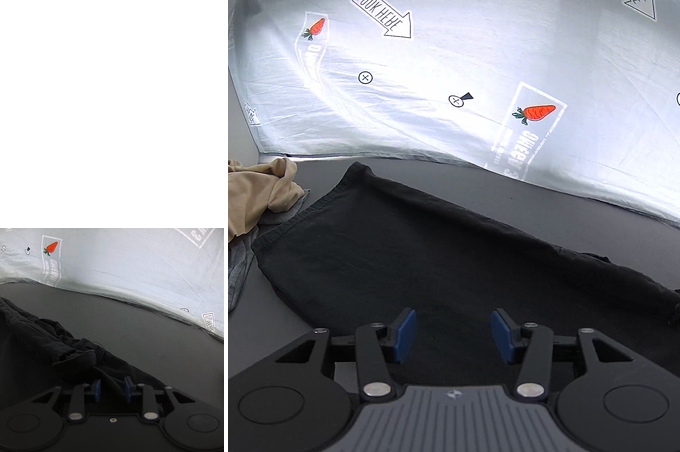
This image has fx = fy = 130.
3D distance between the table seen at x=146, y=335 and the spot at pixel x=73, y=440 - 0.305 m
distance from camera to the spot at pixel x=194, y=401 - 0.064 m
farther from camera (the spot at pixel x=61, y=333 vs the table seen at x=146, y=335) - the table seen at x=146, y=335
